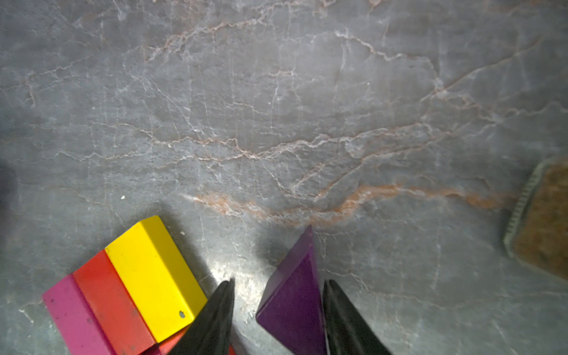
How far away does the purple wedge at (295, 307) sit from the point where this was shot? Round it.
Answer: 0.08 m.
